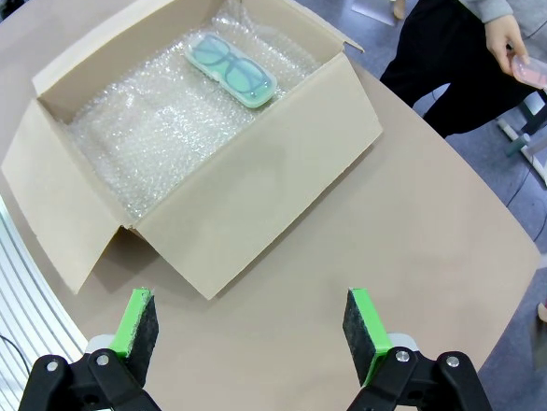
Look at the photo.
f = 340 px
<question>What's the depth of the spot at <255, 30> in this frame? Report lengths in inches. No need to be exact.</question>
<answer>~20in.</answer>
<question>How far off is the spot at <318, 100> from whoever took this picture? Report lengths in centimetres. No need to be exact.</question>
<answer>~41cm.</answer>
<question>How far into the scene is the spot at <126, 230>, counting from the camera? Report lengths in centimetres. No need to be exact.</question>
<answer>~43cm.</answer>
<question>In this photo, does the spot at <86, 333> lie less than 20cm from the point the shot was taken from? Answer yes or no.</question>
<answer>No.</answer>
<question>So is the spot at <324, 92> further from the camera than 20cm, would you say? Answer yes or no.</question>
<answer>Yes.</answer>
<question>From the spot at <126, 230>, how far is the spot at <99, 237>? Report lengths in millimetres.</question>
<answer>~99mm.</answer>
